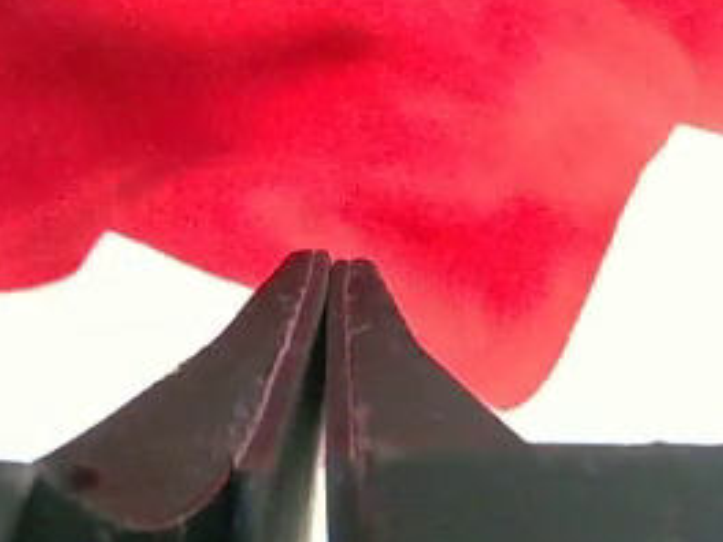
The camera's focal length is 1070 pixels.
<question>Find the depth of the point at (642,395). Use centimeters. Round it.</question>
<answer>That's 28 centimeters.</answer>
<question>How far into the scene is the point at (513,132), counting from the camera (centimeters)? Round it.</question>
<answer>It's about 19 centimeters away.</answer>
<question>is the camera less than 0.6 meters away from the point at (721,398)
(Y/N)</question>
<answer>Y</answer>
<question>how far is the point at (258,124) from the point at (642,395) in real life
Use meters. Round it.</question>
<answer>Looks like 0.16 meters.</answer>
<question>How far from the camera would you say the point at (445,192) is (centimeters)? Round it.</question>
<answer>The depth is 19 centimeters.</answer>
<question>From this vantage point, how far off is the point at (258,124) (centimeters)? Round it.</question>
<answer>Depth: 16 centimeters.</answer>
